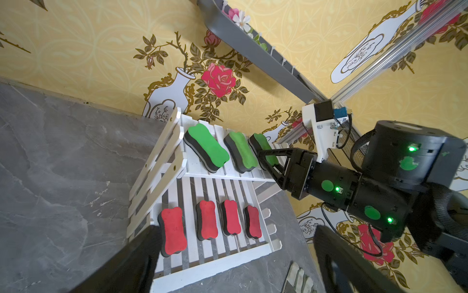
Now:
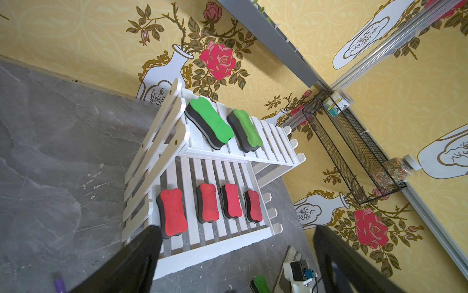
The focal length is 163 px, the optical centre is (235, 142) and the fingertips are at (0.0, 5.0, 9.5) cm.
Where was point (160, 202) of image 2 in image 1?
[161, 220]
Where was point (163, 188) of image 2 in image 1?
[165, 206]
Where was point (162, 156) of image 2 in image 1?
[164, 177]
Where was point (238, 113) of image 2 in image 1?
[234, 135]
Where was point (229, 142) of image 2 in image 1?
[224, 164]
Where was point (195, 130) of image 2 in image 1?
[193, 156]
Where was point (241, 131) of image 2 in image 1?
[236, 153]
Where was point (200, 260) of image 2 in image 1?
[199, 278]
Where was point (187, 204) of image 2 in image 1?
[186, 221]
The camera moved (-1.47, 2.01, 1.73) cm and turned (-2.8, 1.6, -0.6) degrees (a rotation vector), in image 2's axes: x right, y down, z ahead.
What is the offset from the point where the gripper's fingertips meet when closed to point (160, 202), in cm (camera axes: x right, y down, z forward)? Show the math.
In image 1: (161, 220)
Lens distortion: small
With the camera's turn undone = (161, 220) rotated by (2.8, -1.6, 0.6) degrees = (156, 211)
Disparity in y = 211 - 202 = 9 px, too small to triangulate
Depth by eye ≈ 27.0 cm
Right of the camera ≈ -12.4 cm
Down from the camera ≈ 9.3 cm
Offset = (right, down, depth) - fingertips = (-12.4, 9.3, 27.0) - (0.0, 5.0, 9.5) = (-12.4, 4.3, 17.5) cm
If I closed now, would that point be between the fingertips? no
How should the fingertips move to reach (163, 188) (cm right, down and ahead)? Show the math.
In image 1: (165, 206)
Lens distortion: small
With the camera's turn undone = (165, 206) rotated by (2.8, -1.6, 0.6) degrees = (160, 197)
Disparity in y = 197 - 188 = 9 px, too small to triangulate
Depth by eye ≈ 30.5 cm
Right of the camera ≈ -13.3 cm
Down from the camera ≈ 8.1 cm
Offset = (right, down, depth) - fingertips = (-13.3, 8.1, 30.5) - (0.0, 5.0, 9.5) = (-13.3, 3.1, 21.0) cm
If I closed now, would that point be between the fingertips? no
